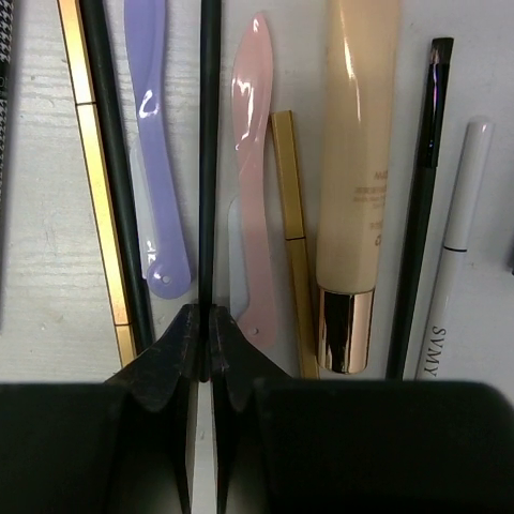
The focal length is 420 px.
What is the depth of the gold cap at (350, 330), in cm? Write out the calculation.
Physical size ≈ 1.6 cm
Edges: (320, 329), (370, 332)
Size in the image = √((370 - 320)² + (332 - 329)²) = 50 px
Depth = focal length · physical size / size in the image = 420 · 1.6 / 50 = 13.4 cm
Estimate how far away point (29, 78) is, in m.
0.13
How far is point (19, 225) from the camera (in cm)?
14.3
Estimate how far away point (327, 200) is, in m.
0.13
